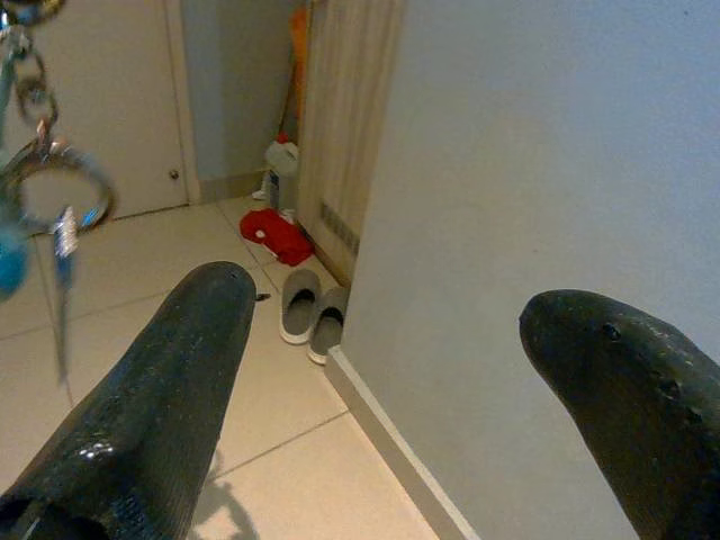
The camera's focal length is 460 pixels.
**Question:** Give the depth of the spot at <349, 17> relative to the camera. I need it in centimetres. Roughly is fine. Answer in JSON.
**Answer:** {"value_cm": 91}

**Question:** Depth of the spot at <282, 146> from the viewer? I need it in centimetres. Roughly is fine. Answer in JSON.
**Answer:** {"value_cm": 135}

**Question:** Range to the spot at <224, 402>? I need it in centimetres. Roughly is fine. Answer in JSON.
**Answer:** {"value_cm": 9}

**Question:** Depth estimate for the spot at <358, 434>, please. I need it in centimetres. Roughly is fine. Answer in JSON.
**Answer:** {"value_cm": 94}

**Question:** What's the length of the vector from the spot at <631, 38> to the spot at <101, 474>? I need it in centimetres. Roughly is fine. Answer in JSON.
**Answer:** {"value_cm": 48}

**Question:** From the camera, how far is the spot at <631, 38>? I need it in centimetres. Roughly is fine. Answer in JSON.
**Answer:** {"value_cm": 38}

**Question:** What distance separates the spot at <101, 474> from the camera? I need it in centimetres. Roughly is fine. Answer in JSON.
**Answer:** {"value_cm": 5}

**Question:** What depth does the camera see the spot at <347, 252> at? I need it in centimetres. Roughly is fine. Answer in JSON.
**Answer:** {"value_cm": 112}

